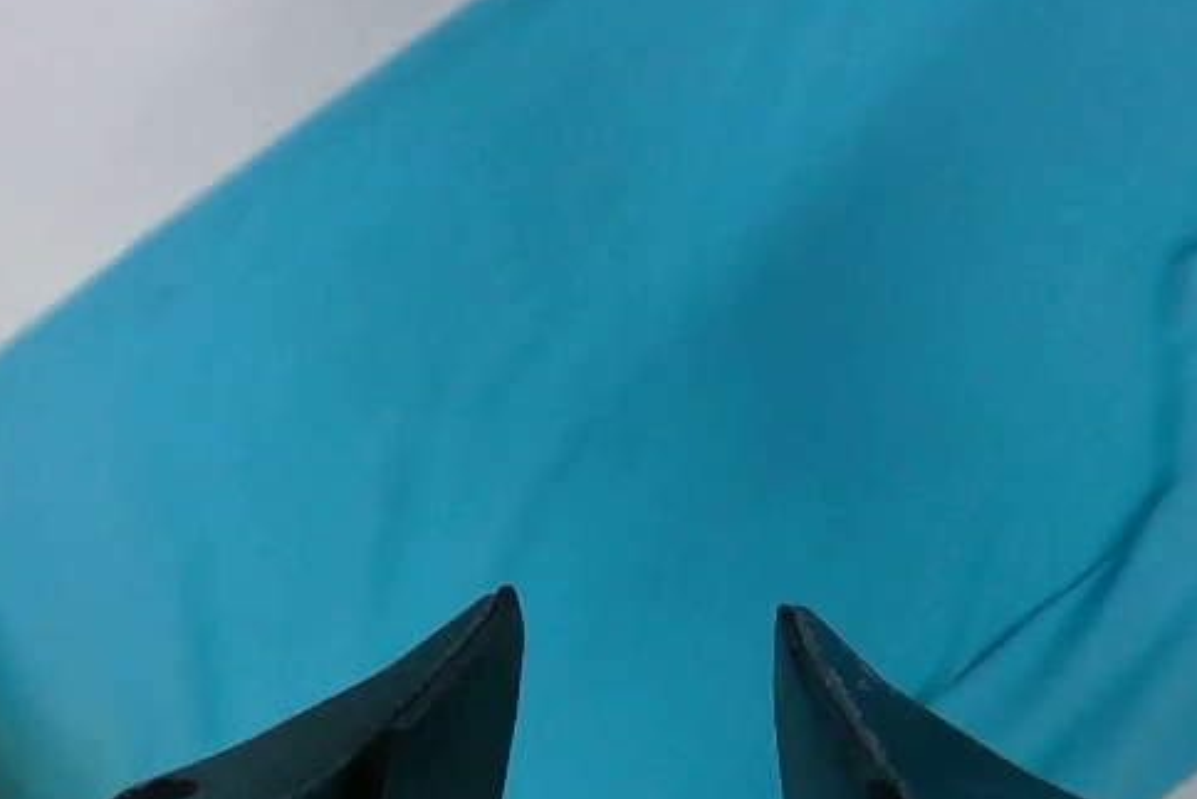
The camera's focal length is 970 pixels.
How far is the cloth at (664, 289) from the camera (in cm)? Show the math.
Real size ~ 28.9 cm
Opposite edges: (460, 14), (1009, 755)
Apparent size = sqrt((1009 - 460)**2 + (755 - 14)**2) = 922 px
Distance = focal length * real size / apparent size = 970 * 28.9 / 922 = 30.4 cm
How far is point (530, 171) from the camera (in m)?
0.29
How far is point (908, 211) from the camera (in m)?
0.31
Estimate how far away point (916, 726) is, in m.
0.10
